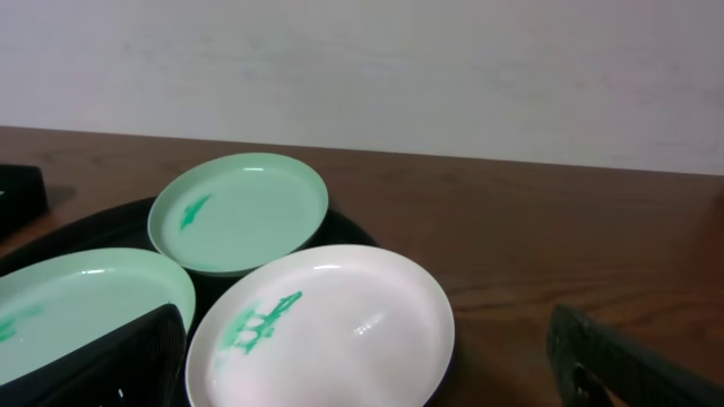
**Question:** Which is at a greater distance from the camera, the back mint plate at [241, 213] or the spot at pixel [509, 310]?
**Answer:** Between the spot at pixel [509, 310] and the back mint plate at [241, 213], the one that lies farther from the camera is the back mint plate at [241, 213].

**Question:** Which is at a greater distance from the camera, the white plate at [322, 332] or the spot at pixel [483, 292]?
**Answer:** Between the spot at pixel [483, 292] and the white plate at [322, 332], the one that lies farther from the camera is the spot at pixel [483, 292].

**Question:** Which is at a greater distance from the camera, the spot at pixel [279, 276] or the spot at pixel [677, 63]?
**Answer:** Between the spot at pixel [677, 63] and the spot at pixel [279, 276], the one that lies farther from the camera is the spot at pixel [677, 63].

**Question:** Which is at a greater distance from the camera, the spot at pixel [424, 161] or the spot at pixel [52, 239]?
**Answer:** Between the spot at pixel [52, 239] and the spot at pixel [424, 161], the one that lies farther from the camera is the spot at pixel [424, 161].

